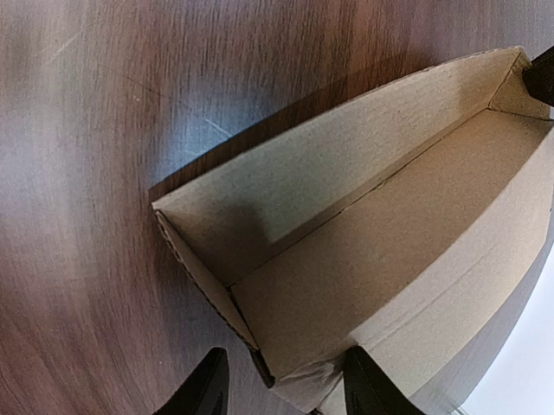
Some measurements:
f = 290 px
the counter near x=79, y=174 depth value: 82 millimetres
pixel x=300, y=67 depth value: 105 millimetres
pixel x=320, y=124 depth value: 104 millimetres
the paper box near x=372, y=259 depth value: 94 millimetres
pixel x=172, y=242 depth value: 92 millimetres
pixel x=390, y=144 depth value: 114 millimetres
